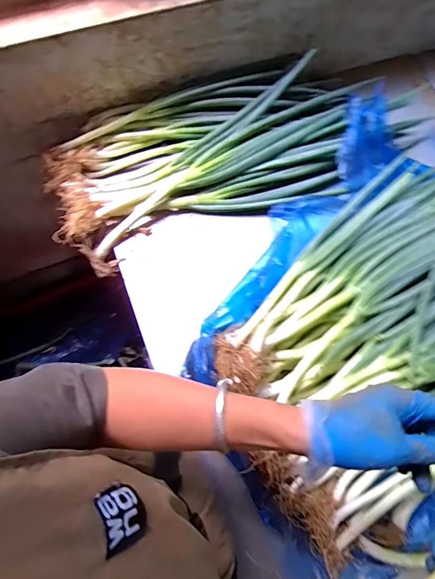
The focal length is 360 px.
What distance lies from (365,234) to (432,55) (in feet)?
1.976

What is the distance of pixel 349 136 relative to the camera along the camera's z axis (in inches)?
26.75

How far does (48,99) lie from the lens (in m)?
0.634

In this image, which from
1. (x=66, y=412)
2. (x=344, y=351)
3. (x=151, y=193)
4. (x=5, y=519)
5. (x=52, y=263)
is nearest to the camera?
(x=5, y=519)

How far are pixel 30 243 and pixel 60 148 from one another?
0.456 metres

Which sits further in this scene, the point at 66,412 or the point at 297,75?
the point at 297,75

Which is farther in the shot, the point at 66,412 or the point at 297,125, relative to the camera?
the point at 297,125

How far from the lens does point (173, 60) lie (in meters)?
0.663

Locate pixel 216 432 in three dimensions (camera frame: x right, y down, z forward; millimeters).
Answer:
(-1, 123, 306)

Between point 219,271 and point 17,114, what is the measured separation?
47.0cm

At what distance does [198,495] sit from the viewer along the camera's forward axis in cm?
43.7

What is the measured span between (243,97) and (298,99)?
11.5 centimetres

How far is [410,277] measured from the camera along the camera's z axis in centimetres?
53.6

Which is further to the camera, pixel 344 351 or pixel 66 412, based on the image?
pixel 344 351

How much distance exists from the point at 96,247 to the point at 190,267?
18.3 centimetres

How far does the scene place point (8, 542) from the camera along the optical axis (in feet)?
0.589

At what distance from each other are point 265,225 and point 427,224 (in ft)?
0.915

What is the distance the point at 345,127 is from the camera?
71.5 centimetres

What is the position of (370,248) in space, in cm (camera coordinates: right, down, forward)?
(25.0, -6.7, 58.1)

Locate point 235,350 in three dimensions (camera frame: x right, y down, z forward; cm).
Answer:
(2.4, 8.1, 46.7)

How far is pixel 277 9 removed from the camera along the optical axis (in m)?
0.646

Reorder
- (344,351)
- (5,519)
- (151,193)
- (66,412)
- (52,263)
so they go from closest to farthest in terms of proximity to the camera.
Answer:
1. (5,519)
2. (66,412)
3. (344,351)
4. (151,193)
5. (52,263)

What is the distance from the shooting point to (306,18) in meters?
0.682
